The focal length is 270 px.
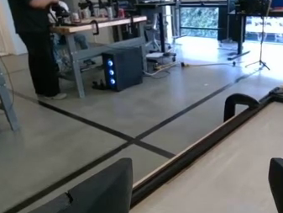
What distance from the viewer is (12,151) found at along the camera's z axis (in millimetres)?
2331

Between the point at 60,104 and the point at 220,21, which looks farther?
the point at 220,21

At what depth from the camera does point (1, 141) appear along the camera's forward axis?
2513 millimetres

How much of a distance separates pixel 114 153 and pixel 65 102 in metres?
1.431

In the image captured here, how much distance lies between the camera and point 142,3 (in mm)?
3491

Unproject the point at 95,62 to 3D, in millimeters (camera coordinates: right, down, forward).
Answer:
(-655, -629, 4124)

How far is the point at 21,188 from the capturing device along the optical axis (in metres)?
1.826

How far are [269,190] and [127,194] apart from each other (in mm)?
428

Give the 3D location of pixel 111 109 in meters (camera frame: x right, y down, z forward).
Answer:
(-0.301, 0.039, 2.877)

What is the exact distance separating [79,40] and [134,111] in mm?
1097

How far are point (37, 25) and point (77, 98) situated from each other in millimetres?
901

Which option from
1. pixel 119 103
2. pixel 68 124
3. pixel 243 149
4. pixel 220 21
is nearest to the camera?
pixel 243 149

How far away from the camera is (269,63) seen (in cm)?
383.1

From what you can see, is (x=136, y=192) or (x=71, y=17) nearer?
(x=136, y=192)

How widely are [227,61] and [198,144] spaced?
379.3 cm

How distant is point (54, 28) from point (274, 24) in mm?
3082

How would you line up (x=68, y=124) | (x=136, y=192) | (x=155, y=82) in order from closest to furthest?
(x=136, y=192)
(x=68, y=124)
(x=155, y=82)

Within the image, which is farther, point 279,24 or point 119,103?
point 279,24

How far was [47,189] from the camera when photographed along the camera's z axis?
5.810 feet

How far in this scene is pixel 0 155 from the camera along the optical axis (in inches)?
89.89

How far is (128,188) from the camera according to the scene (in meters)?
0.100

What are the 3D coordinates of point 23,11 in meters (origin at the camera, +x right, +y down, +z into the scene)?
(-1.094, -0.883, 2.751)

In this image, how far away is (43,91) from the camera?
3.296 m
